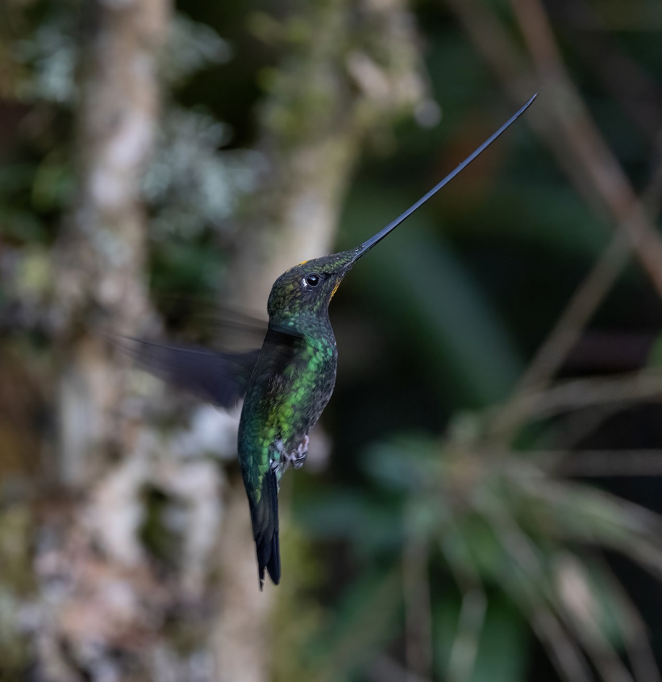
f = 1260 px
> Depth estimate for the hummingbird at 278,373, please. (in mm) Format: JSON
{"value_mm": 487}
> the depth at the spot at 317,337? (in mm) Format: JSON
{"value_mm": 463}
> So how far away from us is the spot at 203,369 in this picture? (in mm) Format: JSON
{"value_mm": 517}
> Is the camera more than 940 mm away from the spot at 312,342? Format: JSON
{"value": false}
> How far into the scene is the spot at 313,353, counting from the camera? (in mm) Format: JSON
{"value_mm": 463}
